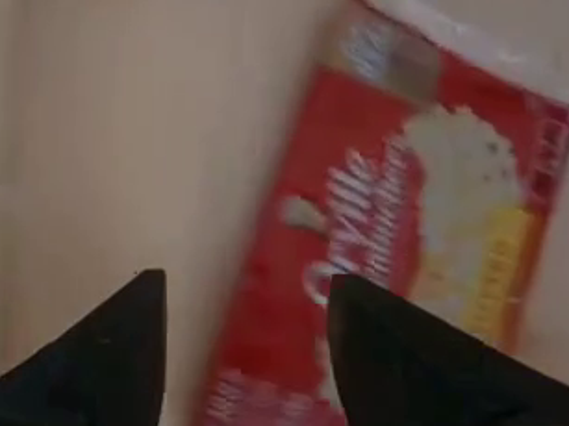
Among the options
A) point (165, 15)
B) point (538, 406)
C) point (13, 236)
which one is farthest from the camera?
point (165, 15)

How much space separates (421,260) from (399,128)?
0.045m

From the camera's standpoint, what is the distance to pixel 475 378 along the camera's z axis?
71mm

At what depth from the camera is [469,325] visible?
21.4 cm

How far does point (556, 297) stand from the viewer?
0.808 ft

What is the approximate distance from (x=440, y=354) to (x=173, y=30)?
0.160 m

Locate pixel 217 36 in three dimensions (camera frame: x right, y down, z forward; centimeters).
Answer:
(-2.4, -6.2, 20.8)

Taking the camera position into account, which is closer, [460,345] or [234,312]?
[460,345]

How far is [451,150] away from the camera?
0.715 feet

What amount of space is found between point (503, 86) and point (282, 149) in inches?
3.42

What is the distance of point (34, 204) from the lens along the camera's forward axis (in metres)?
0.184

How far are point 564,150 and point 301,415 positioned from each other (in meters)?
0.137

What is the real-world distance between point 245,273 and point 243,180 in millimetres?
33

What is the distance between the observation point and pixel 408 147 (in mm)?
213

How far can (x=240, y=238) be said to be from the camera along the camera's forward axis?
206mm

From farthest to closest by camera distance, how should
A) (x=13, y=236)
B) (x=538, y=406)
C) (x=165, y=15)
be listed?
(x=165, y=15), (x=13, y=236), (x=538, y=406)

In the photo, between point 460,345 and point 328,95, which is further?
point 328,95

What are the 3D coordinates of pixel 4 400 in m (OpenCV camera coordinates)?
(-0.028, 0.019, 0.058)

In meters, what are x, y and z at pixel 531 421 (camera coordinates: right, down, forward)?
(0.023, 0.020, 0.062)

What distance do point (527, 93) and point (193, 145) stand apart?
127mm

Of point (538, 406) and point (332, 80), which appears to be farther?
point (332, 80)

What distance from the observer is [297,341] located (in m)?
0.194

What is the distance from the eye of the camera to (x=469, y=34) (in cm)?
24.2
